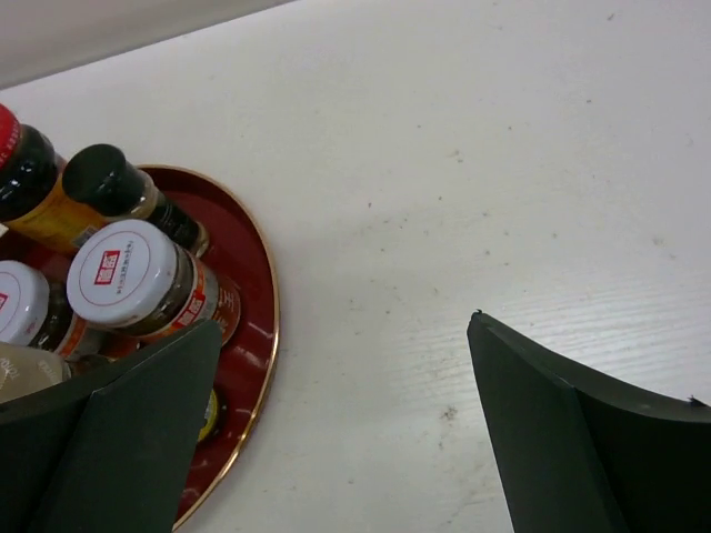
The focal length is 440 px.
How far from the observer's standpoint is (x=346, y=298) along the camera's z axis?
0.31m

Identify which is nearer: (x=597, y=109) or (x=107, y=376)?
(x=107, y=376)

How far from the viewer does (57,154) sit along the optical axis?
11.06 inches

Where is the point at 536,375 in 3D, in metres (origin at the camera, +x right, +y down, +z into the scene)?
(0.038, 0.022, 0.092)

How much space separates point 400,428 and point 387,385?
2.7 cm

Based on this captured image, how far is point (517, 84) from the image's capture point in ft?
1.15

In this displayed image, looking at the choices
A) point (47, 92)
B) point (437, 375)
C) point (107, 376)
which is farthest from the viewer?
point (47, 92)

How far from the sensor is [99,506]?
0.264ft

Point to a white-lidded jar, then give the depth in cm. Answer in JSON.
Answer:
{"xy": [122, 274], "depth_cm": 23.4}

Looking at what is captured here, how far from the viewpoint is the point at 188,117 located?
1.376ft

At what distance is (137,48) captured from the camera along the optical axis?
19.26 inches

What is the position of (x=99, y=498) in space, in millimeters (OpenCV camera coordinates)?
(-48, 42, 80)

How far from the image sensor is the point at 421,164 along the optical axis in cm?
33.9

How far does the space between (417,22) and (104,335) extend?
37.2 cm

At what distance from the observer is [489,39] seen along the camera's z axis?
0.38m

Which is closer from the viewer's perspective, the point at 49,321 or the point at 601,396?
the point at 601,396

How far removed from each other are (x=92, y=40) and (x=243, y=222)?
34.8 centimetres

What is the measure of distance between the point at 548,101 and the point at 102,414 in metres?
0.36
